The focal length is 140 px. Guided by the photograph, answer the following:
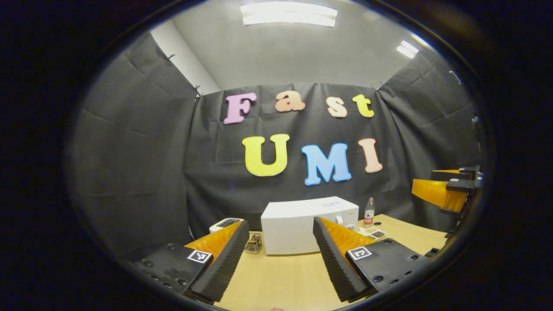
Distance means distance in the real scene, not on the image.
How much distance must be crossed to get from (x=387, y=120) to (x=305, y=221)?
4.419 ft

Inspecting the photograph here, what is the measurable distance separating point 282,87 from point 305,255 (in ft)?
4.940

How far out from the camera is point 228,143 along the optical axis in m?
1.033

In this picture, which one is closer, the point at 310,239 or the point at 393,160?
the point at 310,239

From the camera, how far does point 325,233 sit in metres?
0.100

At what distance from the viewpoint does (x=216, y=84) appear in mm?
2378

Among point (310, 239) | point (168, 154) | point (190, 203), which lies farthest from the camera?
point (190, 203)

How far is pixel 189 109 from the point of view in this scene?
1065mm

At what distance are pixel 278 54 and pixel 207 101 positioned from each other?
1.652 meters

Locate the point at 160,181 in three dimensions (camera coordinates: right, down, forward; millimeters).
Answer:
(-767, 174, 660)

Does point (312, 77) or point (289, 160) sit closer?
point (289, 160)

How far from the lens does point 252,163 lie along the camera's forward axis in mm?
978

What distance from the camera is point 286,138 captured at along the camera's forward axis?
3.371ft

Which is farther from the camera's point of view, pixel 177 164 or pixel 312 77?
pixel 312 77

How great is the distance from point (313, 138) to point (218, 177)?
796 millimetres

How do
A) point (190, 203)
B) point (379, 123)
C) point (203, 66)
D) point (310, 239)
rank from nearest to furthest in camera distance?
point (310, 239), point (190, 203), point (379, 123), point (203, 66)

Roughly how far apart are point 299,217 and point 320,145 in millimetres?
669

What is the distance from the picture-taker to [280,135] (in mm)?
1038

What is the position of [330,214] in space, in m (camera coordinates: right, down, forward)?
(0.228, 0.272, 0.509)

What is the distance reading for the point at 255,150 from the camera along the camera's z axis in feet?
3.308

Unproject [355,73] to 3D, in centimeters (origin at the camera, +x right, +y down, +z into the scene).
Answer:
(147.9, -179.9, 180.2)

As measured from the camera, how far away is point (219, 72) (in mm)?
2040

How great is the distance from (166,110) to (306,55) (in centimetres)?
229.0
